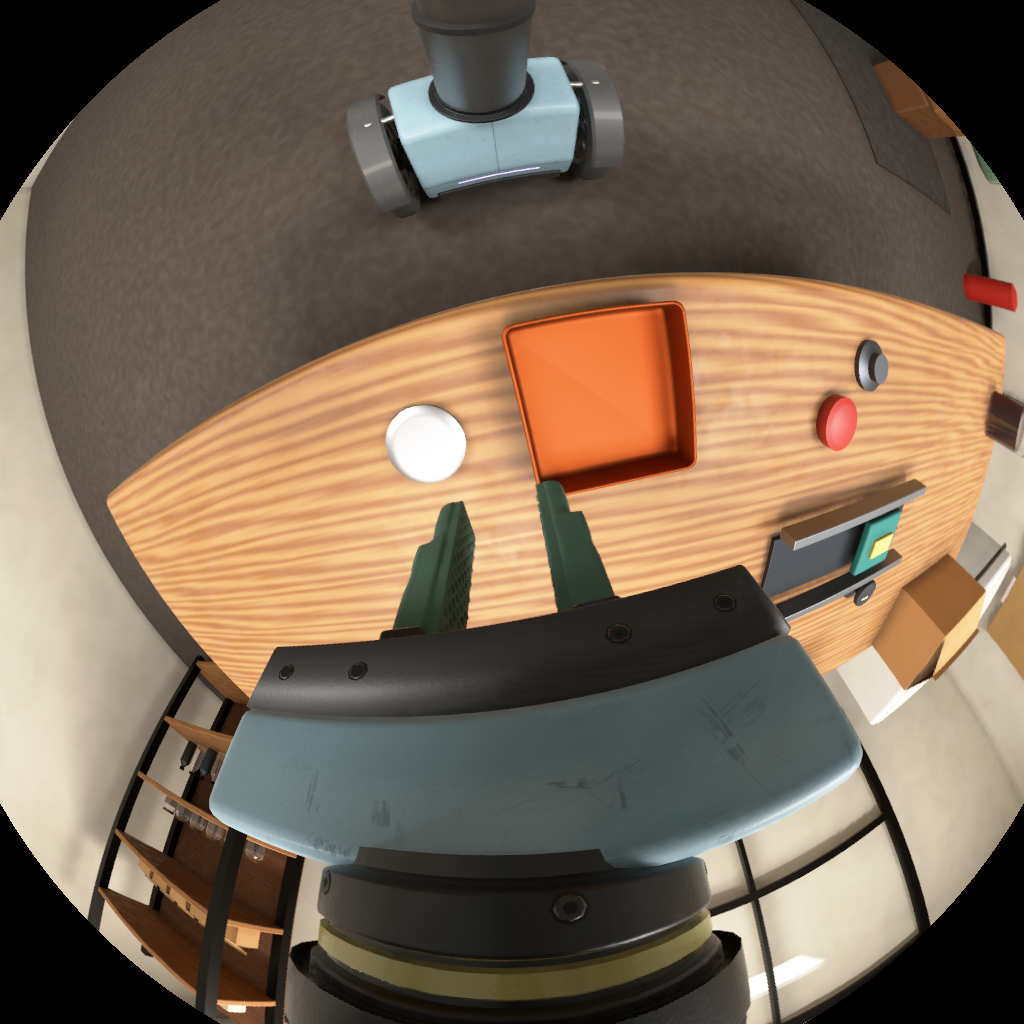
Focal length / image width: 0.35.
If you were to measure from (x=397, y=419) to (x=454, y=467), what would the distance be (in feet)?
0.197

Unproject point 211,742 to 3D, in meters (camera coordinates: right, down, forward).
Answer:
(-1.675, 1.285, 1.166)

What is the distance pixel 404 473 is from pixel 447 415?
0.061 m

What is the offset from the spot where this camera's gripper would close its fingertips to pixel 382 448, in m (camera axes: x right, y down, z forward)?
(-0.104, -0.052, 0.125)

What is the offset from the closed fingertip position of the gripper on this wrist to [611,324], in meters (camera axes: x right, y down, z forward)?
(0.077, -0.139, 0.079)

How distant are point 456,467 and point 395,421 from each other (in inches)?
2.43

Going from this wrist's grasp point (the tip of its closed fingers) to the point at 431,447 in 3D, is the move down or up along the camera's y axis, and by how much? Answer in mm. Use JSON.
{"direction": "up", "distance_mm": 51}

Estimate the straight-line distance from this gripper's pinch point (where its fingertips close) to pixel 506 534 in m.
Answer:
0.170

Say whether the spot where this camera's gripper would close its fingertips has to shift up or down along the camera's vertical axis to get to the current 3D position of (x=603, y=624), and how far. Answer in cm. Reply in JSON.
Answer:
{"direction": "down", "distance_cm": 2.0}

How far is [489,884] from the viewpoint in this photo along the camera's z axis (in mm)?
22

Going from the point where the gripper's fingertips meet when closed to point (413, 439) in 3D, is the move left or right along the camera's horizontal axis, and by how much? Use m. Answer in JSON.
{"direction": "left", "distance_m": 0.074}

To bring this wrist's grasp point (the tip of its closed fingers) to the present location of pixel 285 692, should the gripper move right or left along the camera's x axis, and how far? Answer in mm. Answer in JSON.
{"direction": "left", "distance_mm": 45}

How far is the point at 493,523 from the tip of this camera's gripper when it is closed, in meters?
0.163

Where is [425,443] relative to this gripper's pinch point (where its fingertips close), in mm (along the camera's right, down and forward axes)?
(-65, -54, 118)

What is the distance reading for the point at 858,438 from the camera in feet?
0.896

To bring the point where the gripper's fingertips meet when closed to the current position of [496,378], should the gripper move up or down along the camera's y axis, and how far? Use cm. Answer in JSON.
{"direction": "up", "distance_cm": 10.0}

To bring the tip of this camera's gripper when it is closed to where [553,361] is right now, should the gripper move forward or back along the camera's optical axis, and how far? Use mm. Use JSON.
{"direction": "forward", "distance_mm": 93}

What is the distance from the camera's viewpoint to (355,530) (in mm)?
316

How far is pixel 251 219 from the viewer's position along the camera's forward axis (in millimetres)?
629

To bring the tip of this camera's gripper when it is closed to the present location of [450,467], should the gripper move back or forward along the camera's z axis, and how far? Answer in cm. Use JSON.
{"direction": "forward", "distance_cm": 12.8}
